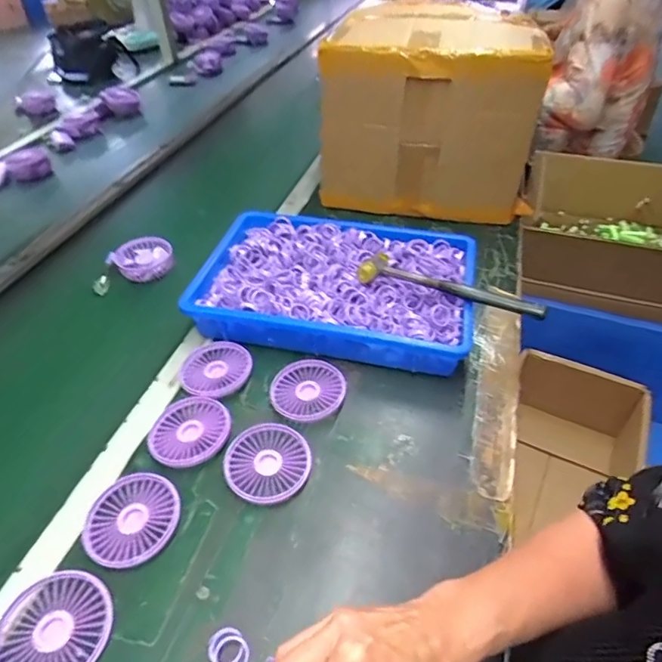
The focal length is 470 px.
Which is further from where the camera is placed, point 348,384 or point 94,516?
point 348,384

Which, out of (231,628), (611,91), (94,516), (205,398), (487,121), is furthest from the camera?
(611,91)

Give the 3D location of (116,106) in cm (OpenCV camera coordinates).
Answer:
(-57.2, -59.6, 125.7)

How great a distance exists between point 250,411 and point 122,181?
0.696 meters

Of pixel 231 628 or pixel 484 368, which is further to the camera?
pixel 484 368

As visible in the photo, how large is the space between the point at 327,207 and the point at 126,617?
68.6 centimetres

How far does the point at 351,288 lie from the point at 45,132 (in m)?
0.990

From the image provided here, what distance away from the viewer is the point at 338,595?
0.415 meters

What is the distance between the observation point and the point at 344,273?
621 millimetres

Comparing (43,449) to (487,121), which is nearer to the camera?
(487,121)

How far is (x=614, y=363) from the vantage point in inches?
37.19

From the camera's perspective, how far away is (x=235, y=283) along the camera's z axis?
63.7cm

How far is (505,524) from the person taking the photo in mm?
458

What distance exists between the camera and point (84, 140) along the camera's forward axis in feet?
3.962

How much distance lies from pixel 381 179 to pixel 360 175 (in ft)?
0.123

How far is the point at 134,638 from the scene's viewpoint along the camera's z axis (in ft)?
1.282

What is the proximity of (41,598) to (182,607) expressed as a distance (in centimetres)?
11.9

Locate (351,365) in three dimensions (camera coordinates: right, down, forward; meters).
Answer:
(0.026, 0.044, 0.601)

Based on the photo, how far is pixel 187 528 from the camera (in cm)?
45.5

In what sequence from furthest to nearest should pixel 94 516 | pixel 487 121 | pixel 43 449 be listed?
1. pixel 43 449
2. pixel 487 121
3. pixel 94 516

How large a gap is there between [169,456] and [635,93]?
143.9 cm

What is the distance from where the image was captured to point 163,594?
0.414m

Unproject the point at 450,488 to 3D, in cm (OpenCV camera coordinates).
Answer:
(12.3, 16.3, 48.7)
